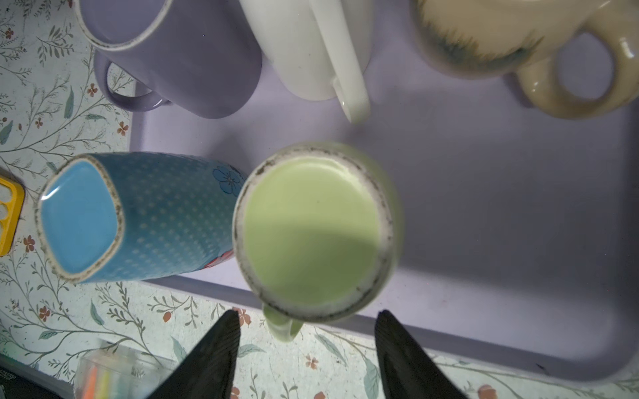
[request] If the arm on the image's right takes whichever of the two is further right, which does it take, the beige mug at pixel column 478, row 38 or the green mug at pixel column 318, row 216?
[1] the green mug
[2] the beige mug
[reply] [2] the beige mug
[request] Does a push to the left in the image carry the green mug at pixel column 318, row 216 away from or toward the beige mug at pixel column 478, row 38?
[1] toward
[2] away from
[reply] [2] away from
[request] Is the pixel column number of the tray at pixel column 511, row 288 lower than that of the image's centre column?
[1] yes
[2] no
[reply] [2] no
[request] Nudging the tray at pixel column 511, row 288 so it sits nearer the image's vertical centre line means moving it which way, right or left?
[1] left
[2] right
[reply] [1] left
[request] Under the rule 'ignore the white mug at pixel column 314, row 36 unless it is the nearer of it and the green mug at pixel column 318, row 216 to the lens', is the white mug at pixel column 314, row 36 ignored?
[1] yes
[2] no
[reply] [1] yes
[request] Adding atmospheric haze in post, where far objects fade toward gray, which of the white mug at pixel column 314, row 36 or the green mug at pixel column 318, row 216 would keep more of its original color?
[1] the green mug
[2] the white mug
[reply] [1] the green mug
